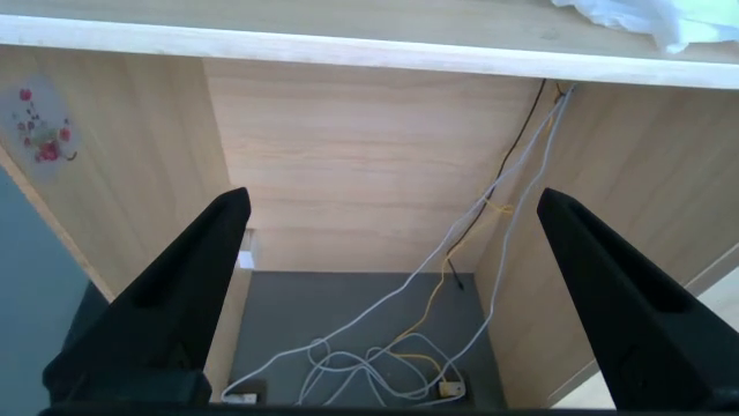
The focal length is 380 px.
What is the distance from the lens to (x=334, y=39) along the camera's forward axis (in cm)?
24.7

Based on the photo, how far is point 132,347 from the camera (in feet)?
0.24

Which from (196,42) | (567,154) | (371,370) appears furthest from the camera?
(371,370)

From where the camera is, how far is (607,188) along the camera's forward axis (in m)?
0.64

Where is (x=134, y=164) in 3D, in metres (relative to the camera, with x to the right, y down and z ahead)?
(-0.295, -0.073, 0.484)

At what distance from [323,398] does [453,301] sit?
0.45 metres

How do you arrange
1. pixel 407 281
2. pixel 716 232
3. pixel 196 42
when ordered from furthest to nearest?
1. pixel 407 281
2. pixel 716 232
3. pixel 196 42

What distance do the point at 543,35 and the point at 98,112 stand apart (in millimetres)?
446

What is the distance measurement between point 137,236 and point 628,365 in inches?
21.56

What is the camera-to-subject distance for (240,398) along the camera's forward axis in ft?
3.18

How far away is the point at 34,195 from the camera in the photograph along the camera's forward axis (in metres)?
0.35

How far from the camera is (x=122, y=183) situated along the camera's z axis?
0.46 m

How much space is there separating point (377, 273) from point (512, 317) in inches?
15.85

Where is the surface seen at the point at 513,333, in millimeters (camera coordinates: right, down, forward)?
(369, 280, 965)

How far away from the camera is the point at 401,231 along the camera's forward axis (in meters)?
1.05

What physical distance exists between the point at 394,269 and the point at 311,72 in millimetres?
662

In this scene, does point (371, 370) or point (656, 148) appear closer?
point (656, 148)

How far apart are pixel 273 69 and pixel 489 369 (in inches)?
35.95

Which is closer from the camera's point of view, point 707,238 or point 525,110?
point 707,238

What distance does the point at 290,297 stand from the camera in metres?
1.10

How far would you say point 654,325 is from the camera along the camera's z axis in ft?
0.26

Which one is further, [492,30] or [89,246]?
[89,246]

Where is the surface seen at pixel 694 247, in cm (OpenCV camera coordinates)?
(43.2, 3.2, 50.2)
